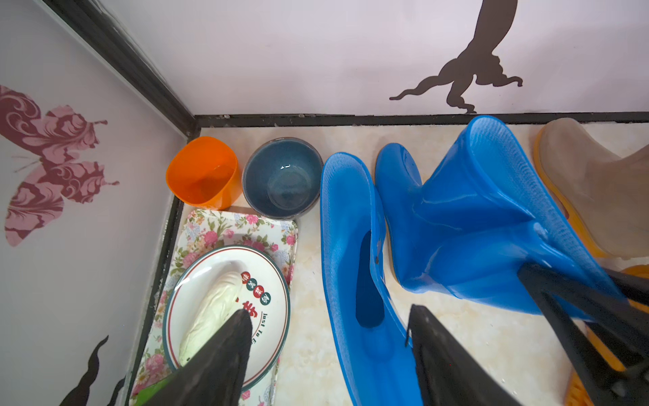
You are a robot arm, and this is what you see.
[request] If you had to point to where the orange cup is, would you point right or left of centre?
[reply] Left.
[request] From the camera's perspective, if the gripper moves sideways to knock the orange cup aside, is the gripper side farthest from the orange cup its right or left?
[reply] Right.
